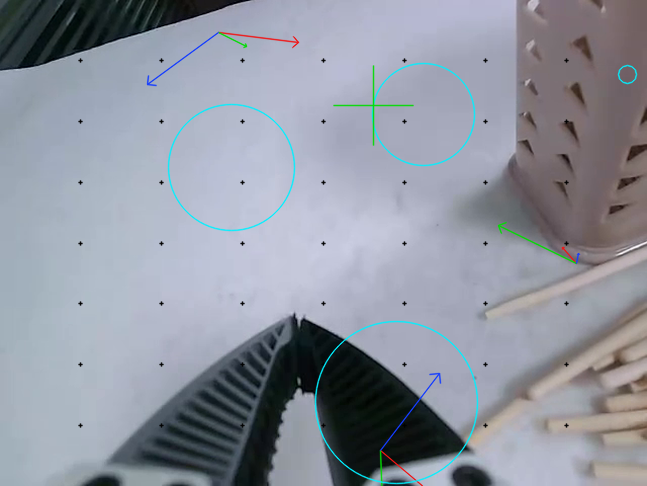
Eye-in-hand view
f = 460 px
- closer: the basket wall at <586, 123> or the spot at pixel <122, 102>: The basket wall at <586, 123>
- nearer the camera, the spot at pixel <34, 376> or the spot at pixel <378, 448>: The spot at pixel <378, 448>
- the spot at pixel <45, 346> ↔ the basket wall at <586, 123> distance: 282 mm
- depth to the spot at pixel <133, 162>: 327 mm
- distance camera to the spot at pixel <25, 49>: 550 mm
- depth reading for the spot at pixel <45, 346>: 258 mm
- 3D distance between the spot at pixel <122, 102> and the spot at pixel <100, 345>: 221 mm
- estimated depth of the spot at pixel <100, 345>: 246 mm
